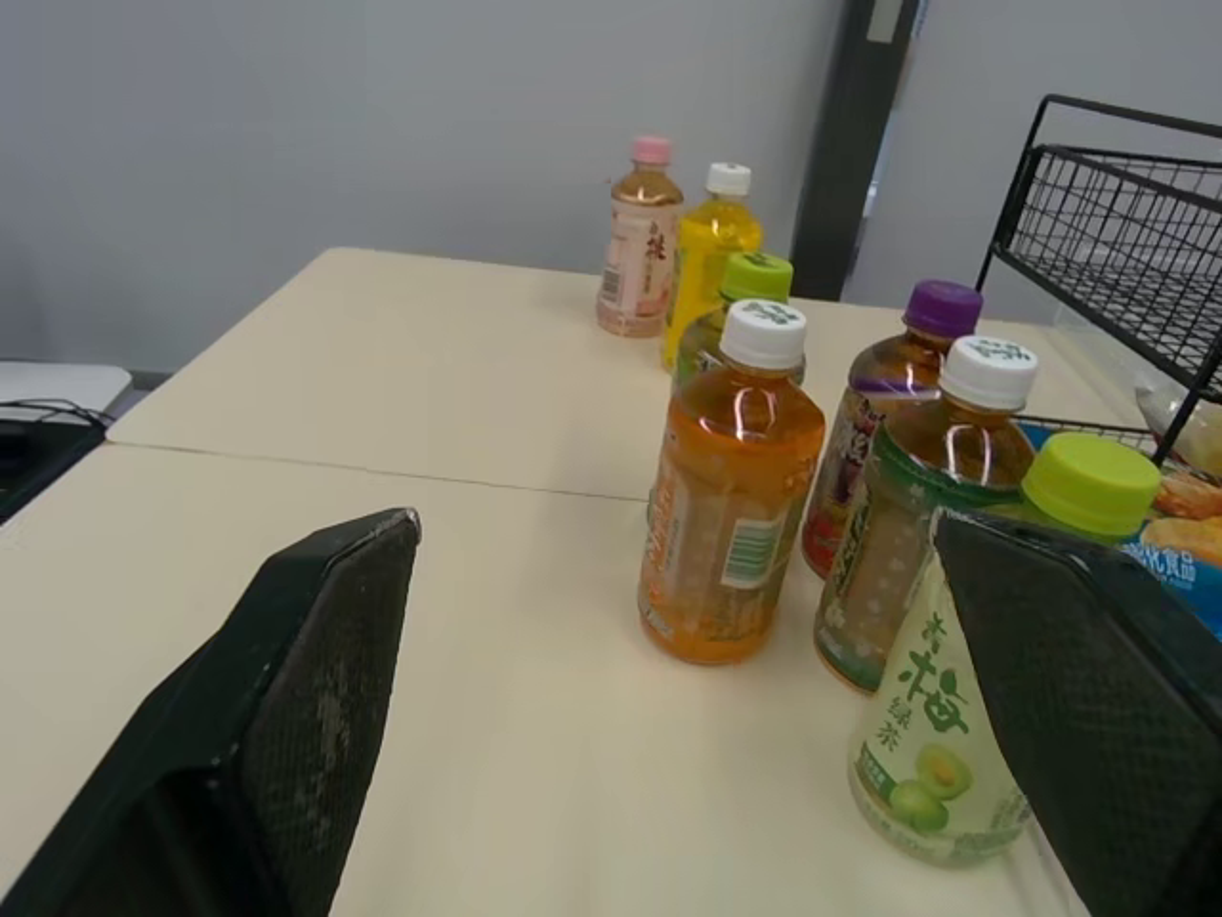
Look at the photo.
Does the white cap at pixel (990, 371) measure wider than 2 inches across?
No.
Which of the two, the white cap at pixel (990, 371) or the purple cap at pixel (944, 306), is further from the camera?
The purple cap.
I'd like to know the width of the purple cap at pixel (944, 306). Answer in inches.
1.1 inches.
